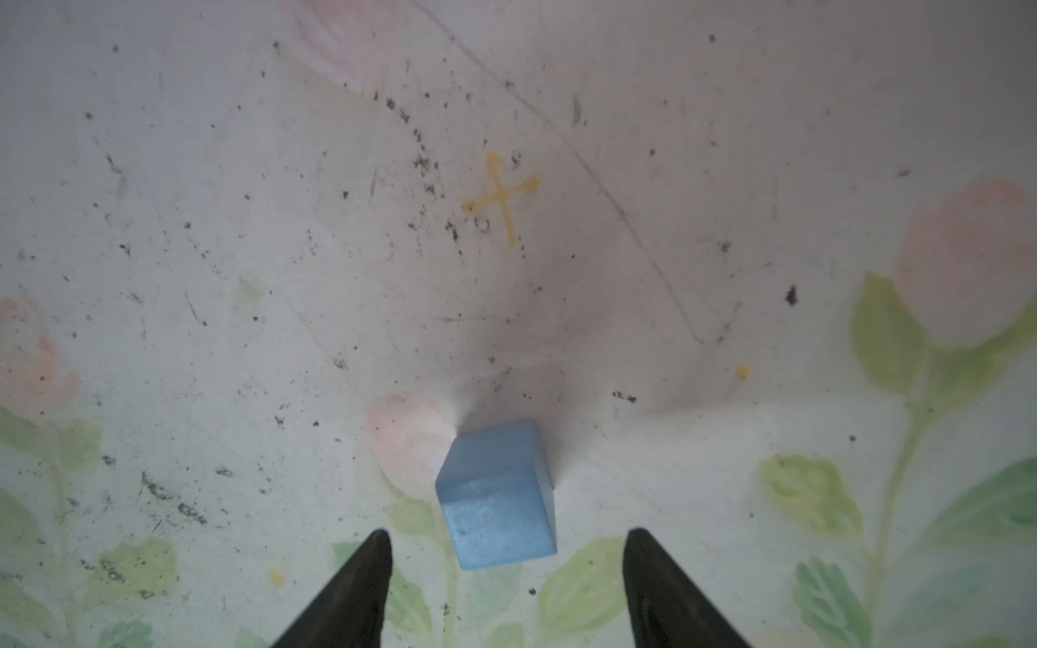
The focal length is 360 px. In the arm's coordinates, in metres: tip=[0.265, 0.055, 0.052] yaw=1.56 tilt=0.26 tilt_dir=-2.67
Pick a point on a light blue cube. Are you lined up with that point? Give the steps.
Light blue cube: pixel (497, 493)
Going straight down, the gripper lands at: (509, 516)
Gap right in the image ~ -0.003 m
Gap up in the image ~ 0.007 m
Image right, in the arm's axes = (cos(yaw), sin(yaw)) = (cos(1.56), sin(1.56)) = (0.011, 1.000)
Image up, in the arm's axes = (-sin(yaw), cos(yaw)) = (-1.000, 0.011)
Move = gap right * image right + gap up * image up = -0.003 * (0.011, 1.000) + 0.007 * (-1.000, 0.011) = (-0.007, -0.003) m
New position = tip + move = (0.265, 0.055) + (-0.007, -0.003) = (0.258, 0.052) m
Length of the move = sqrt((-0.007)**2 + (-0.003)**2) = 0.008 m
Lined up (within 0.02 m)? 0.008 < 0.02, so yes
